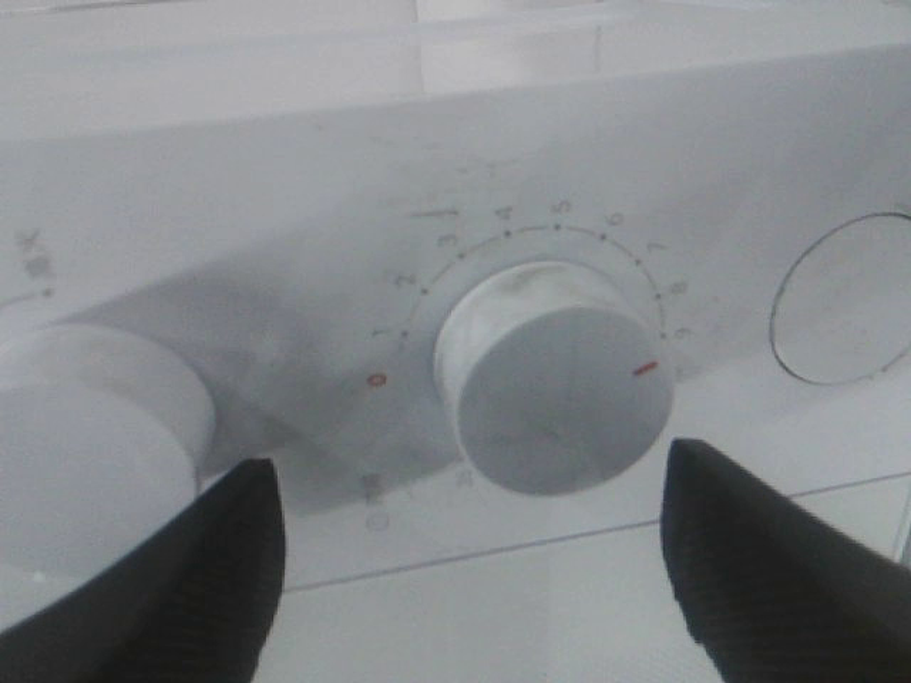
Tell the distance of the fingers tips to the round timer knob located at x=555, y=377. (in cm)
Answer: 2.8cm
